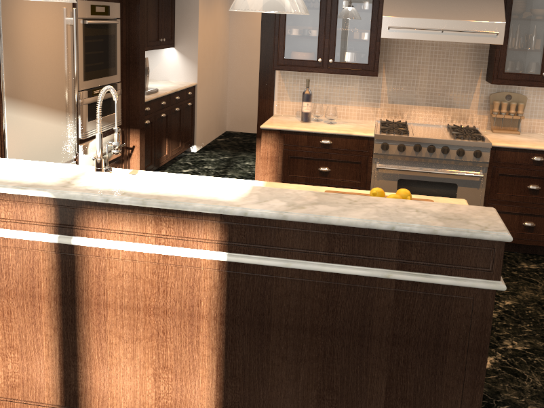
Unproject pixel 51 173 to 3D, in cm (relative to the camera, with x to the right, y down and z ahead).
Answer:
(-94, -13, 259)

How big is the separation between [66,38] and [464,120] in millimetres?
3372

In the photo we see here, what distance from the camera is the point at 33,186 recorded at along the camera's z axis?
7.88 feet

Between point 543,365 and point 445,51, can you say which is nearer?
point 543,365

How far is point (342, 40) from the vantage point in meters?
4.89

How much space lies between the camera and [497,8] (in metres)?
4.42

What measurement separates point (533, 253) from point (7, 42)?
422 cm

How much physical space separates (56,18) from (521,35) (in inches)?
141

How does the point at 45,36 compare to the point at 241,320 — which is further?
the point at 45,36

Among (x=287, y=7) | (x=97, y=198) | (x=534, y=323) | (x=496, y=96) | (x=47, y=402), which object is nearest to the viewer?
(x=287, y=7)

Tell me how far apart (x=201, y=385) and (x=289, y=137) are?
8.99 ft

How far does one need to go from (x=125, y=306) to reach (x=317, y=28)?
3219 millimetres

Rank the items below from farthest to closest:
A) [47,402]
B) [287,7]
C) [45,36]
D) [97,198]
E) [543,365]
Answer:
[45,36]
[543,365]
[47,402]
[97,198]
[287,7]

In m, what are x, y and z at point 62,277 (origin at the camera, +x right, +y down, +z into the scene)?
(-0.84, 0.29, 2.49)

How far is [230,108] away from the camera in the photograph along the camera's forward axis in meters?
9.18

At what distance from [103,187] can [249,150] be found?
5.71m

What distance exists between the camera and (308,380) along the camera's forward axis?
2.42 meters

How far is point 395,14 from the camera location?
4490 millimetres

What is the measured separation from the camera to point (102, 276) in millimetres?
2454

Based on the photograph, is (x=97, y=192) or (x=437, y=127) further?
(x=437, y=127)

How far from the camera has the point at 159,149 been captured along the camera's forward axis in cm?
660

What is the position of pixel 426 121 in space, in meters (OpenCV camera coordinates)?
(1.38, -0.73, 5.25)

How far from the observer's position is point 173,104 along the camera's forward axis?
6.86 metres
